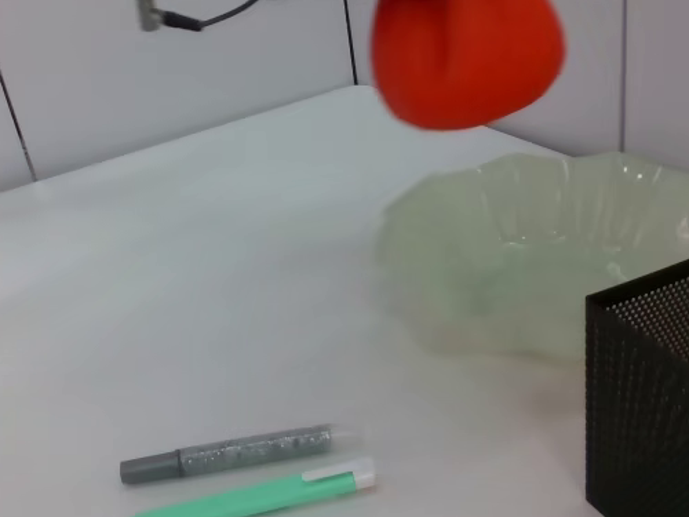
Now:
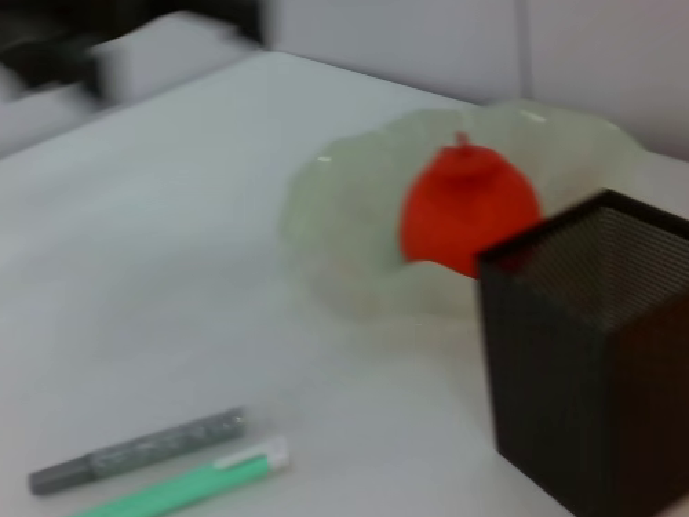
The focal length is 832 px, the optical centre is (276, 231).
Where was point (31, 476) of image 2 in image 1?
[121, 464]
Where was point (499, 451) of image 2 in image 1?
[589, 499]
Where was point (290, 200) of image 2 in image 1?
[386, 229]
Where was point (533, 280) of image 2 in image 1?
[643, 329]
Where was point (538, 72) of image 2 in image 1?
[636, 128]
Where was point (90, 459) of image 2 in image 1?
[179, 455]
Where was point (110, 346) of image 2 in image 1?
[198, 352]
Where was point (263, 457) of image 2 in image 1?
[350, 474]
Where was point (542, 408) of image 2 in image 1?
[643, 455]
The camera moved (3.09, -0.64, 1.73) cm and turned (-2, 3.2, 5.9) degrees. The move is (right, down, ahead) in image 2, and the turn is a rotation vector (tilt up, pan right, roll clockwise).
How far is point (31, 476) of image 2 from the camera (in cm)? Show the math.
In image 1: (121, 464)
Lens distortion: small
With the camera's turn undone = (121, 464) rotated by (2, -3.2, -5.9) degrees = (98, 452)
Parallax in x = 98 - 31 = 67 px
Pixels from centre = 98 - 276 = -178 px
Depth = (focal length * move right - pixels from centre * move ahead) / parallax = (832 * 3.09 - (-178) * 1.73) / 67 = (2570.88 - (-307.94)) / 67 = 2878.82 / 67 = 43.0 cm
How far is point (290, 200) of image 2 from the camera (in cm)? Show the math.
In image 1: (386, 229)
Lens distortion: small
With the camera's turn undone = (386, 229) rotated by (2, -3.2, -5.9) degrees = (337, 191)
Parallax in x = 337 - 290 = 47 px
Pixels from centre = 337 - 276 = 61 px
Depth = (focal length * move right - pixels from centre * move ahead) / parallax = (832 * 3.09 - 61 * 1.73) / 47 = (2570.88 - 105.53) / 47 = 2465.35 / 47 = 52.5 cm
